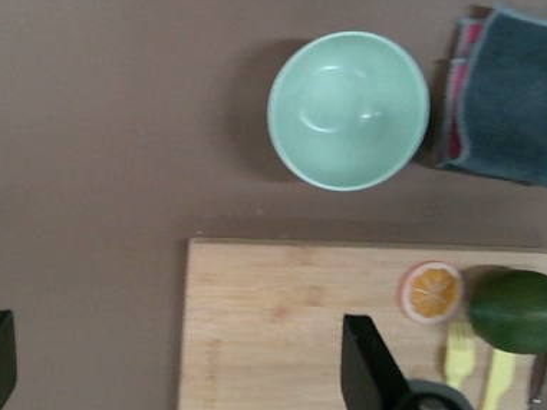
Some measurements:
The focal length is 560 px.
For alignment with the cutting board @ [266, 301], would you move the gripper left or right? Pretty sure it's right.
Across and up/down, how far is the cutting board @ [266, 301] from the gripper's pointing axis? Shift 2.1 inches to the right and 5.0 inches down.
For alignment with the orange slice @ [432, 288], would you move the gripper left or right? Pretty sure it's right.
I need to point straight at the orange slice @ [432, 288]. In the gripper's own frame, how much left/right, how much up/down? The sideways and vertical offset from the gripper's axis to the orange slice @ [432, 288] is 7.9 inches to the right and 4.7 inches down.
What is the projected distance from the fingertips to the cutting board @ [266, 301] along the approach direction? 11.8 inches along the approach axis.
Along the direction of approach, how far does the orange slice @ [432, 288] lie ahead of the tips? I'd say 12.0 inches.
